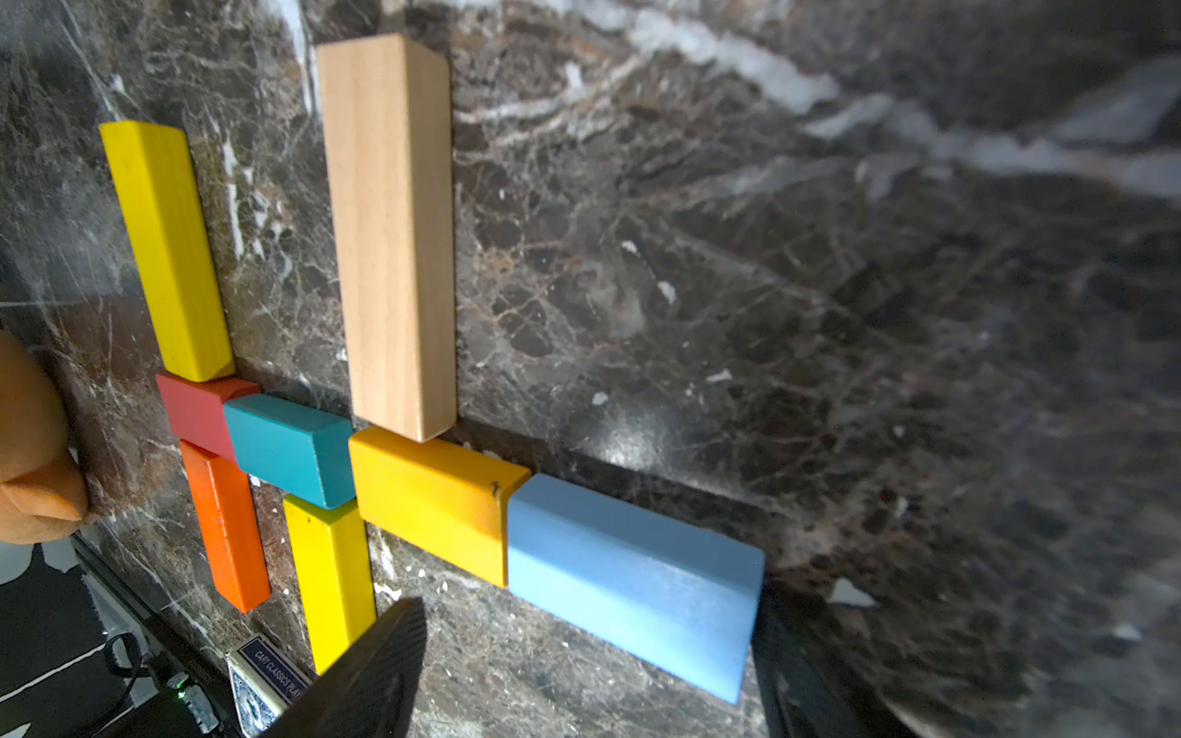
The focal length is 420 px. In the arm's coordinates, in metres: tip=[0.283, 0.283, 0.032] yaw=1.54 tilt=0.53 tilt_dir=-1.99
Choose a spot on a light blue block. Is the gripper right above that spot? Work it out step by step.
Light blue block: pixel (654, 582)
Going straight down, the gripper lands at: (598, 599)
Error right in the picture ≈ 0.014 m
Error up in the picture ≈ 0.009 m
Picture right, in the arm's axes = (cos(yaw), sin(yaw)) = (cos(1.54), sin(1.54)) = (0.031, 1.000)
Picture up, in the arm's axes = (-sin(yaw), cos(yaw)) = (-1.000, 0.031)
Move = error right × picture right + error up × picture up = 0.014 × (0.031, 1.000) + 0.009 × (-1.000, 0.031) = (-0.009, 0.014) m
New position = tip + move = (0.283, 0.283) + (-0.009, 0.014) = (0.274, 0.297) m
Length of the move = √((-0.009)² + 0.014²) = 0.017 m
Lined up (within 0.02 m)? 0.017 < 0.02, so yes
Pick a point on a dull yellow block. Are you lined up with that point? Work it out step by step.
Dull yellow block: pixel (330, 549)
Going straight down, the gripper lands at: (598, 599)
Error right in the picture ≈ -0.111 m
Error up in the picture ≈ -0.026 m (as if seen from straight overhead; perspective puts the point's pixel above the landing spot)
Picture right, in the arm's axes = (cos(yaw), sin(yaw)) = (cos(1.54), sin(1.54)) = (0.031, 1.000)
Picture up, in the arm's axes = (-sin(yaw), cos(yaw)) = (-1.000, 0.031)
Move = error right × picture right + error up × picture up = -0.111 × (0.031, 1.000) + (-0.026) × (-1.000, 0.031) = (0.023, -0.112) m
New position = tip + move = (0.283, 0.283) + (0.023, -0.112) = (0.306, 0.171) m
Length of the move = √(0.023² + (-0.112)²) = 0.114 m
Lined up (within 0.02 m)? 0.114 ≥ 0.02, so no
